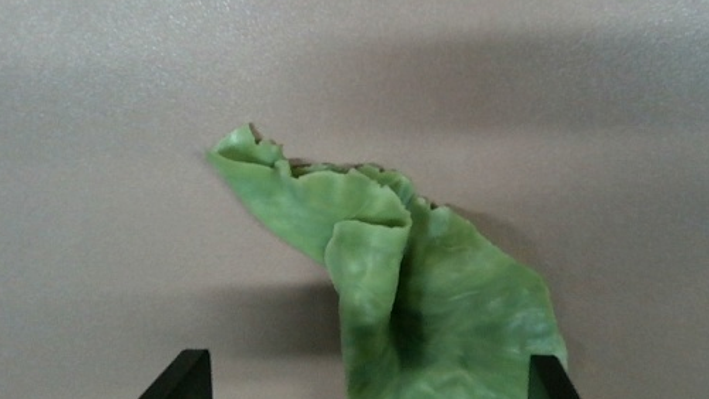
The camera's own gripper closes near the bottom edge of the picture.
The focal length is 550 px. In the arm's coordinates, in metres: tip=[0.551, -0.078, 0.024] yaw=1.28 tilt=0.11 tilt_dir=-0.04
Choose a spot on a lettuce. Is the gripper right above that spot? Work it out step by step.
Lettuce: pixel (408, 333)
Going straight down, the gripper lands at: (371, 358)
Gap right in the image ≈ 0.012 m
Gap up in the image ≈ 0.002 m
Image right, in the arm's axes = (cos(yaw), sin(yaw)) = (cos(1.28), sin(1.28)) = (0.287, 0.958)
Image up, in the arm's axes = (-sin(yaw), cos(yaw)) = (-0.958, 0.287)
Move = gap right × image right + gap up × image up = 0.012 × (0.287, 0.958) + 0.002 × (-0.958, 0.287) = (0.002, 0.012) m
New position = tip + move = (0.551, -0.078) + (0.002, 0.012) = (0.553, -0.066) m
Length of the move = √(0.002² + 0.012²) = 0.012 m
Lined up (within 0.02 m)? 0.012 < 0.02, so yes
